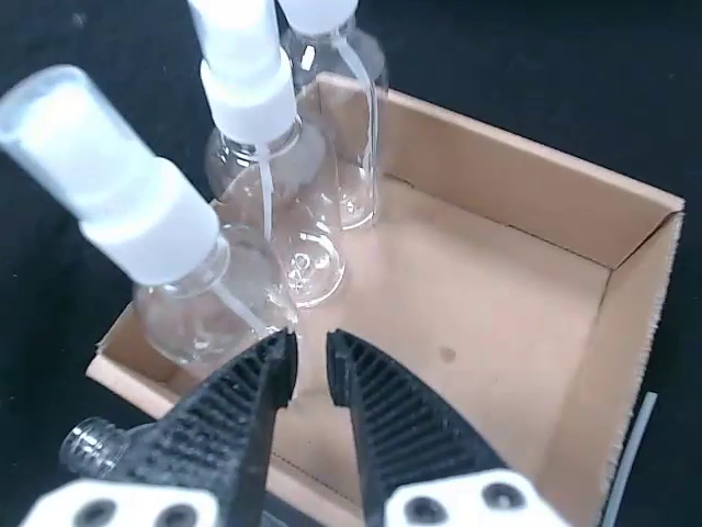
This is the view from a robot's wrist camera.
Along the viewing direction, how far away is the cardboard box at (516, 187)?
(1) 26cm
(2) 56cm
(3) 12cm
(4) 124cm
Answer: (1)
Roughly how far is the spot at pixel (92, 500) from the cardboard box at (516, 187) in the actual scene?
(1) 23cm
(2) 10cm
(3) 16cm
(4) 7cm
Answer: (1)
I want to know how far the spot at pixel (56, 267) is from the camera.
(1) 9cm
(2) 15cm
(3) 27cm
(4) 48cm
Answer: (3)
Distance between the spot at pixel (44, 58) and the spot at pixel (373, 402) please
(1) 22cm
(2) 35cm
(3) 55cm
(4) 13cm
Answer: (2)
